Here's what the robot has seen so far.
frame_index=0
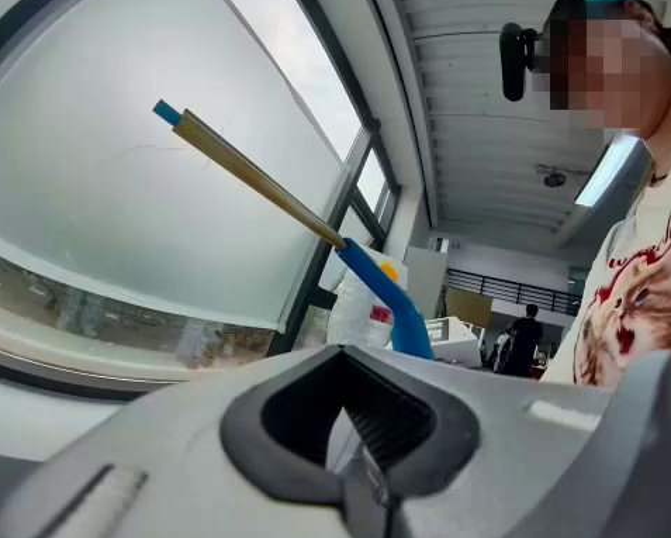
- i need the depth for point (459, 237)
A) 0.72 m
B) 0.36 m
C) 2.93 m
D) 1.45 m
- C)
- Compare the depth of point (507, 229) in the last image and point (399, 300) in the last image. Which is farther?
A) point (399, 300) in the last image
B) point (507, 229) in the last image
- B)
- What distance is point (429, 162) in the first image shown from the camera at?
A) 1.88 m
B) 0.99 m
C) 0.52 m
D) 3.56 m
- A)
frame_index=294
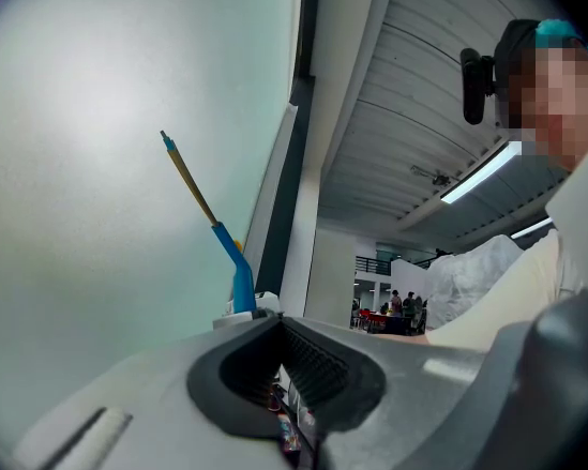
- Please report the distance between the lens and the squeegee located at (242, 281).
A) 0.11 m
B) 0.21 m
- B)
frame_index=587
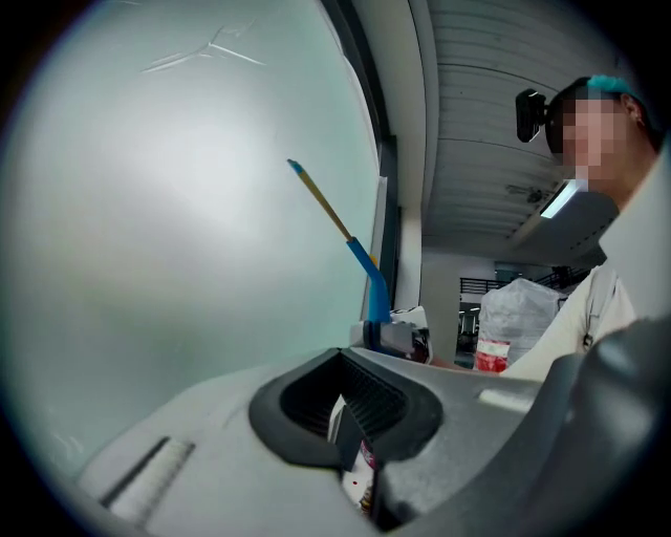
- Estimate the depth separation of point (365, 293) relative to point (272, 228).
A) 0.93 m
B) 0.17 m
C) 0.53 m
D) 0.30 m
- C)
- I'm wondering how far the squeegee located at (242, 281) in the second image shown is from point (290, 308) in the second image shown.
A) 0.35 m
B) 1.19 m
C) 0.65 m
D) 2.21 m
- B)
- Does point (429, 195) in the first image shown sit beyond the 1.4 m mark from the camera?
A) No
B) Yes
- B)
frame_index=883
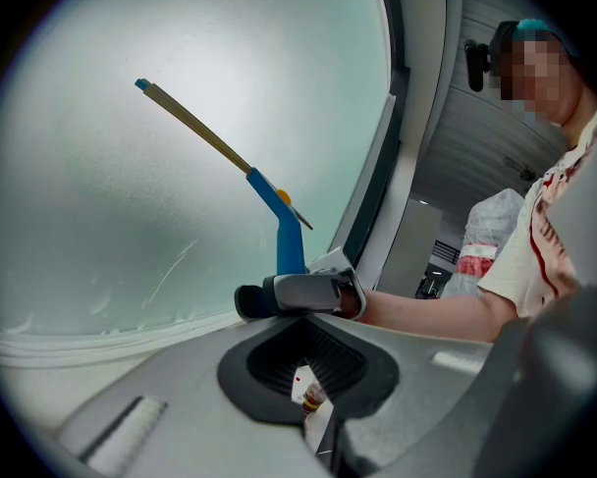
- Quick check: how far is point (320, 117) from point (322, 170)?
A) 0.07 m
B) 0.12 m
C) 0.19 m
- B)
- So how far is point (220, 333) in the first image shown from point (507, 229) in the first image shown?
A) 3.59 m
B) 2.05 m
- A)
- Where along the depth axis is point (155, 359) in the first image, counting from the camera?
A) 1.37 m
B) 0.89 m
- B)
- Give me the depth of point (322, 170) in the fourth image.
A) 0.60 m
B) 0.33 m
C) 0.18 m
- B)
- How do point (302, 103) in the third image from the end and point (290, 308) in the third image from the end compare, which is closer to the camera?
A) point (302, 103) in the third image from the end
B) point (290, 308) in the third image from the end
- A)
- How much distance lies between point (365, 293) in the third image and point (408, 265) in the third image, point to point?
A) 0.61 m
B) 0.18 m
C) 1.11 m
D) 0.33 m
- C)
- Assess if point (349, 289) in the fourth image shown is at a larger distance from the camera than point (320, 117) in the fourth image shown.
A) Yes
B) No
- B)
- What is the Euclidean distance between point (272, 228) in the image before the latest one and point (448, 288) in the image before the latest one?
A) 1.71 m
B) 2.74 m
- A)
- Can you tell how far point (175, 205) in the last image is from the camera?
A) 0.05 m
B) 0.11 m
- B)
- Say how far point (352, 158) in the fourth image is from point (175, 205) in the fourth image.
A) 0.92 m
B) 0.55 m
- B)
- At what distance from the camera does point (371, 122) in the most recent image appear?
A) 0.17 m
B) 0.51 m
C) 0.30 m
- B)
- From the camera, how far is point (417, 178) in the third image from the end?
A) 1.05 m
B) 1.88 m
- B)
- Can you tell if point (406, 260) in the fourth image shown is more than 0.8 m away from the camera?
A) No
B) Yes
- B)
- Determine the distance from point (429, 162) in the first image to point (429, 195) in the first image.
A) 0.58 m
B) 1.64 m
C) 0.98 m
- A)
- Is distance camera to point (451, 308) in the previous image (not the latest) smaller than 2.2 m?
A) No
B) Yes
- B)
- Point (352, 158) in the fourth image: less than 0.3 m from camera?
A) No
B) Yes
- A)
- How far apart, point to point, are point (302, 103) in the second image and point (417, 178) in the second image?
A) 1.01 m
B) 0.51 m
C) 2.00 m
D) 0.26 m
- C)
